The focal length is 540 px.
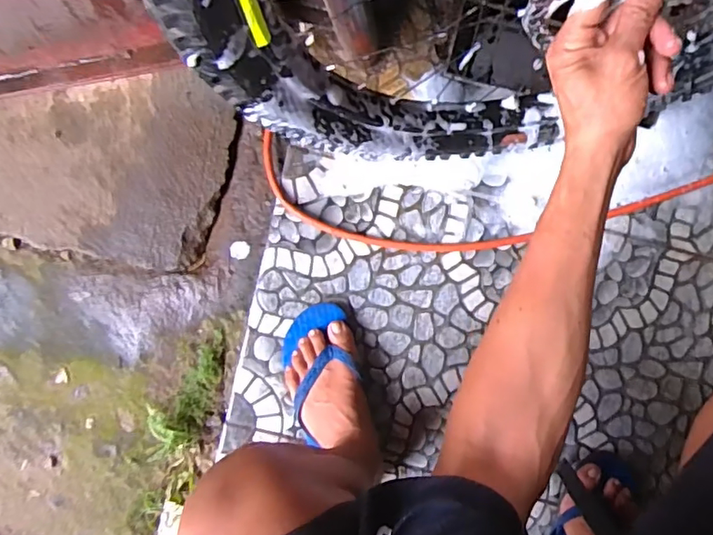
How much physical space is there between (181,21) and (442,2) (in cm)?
47.5

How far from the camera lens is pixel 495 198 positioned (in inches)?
29.29

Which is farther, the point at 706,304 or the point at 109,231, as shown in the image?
the point at 109,231

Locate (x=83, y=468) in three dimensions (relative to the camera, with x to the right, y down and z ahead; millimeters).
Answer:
(-408, 305, 823)

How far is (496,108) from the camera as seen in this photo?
65.9 centimetres

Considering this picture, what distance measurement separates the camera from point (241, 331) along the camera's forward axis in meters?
0.77

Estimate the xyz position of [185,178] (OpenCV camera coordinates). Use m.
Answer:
(-0.234, -0.119, 0.797)

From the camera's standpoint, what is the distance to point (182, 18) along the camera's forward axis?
0.37 meters

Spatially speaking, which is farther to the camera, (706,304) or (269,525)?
(706,304)

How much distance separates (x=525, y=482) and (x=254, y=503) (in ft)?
0.58

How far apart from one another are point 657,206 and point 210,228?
0.63m

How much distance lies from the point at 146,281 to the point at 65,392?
20.6cm

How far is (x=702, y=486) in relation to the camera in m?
0.47

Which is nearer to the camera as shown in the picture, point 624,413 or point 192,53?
point 192,53

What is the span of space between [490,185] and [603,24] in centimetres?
34.5

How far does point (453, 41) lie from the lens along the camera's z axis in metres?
0.75

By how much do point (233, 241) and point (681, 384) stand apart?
2.196 ft

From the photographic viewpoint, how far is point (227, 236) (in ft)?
2.62

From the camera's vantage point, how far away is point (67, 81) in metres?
0.77

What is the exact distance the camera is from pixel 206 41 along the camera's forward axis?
1.313ft

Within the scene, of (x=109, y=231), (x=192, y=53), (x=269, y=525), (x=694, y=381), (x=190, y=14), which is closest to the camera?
(x=269, y=525)

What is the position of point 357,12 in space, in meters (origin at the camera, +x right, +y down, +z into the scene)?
(0.005, -0.277, 0.632)

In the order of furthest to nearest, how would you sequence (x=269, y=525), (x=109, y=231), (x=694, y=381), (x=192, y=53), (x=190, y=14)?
(x=109, y=231) → (x=694, y=381) → (x=192, y=53) → (x=190, y=14) → (x=269, y=525)
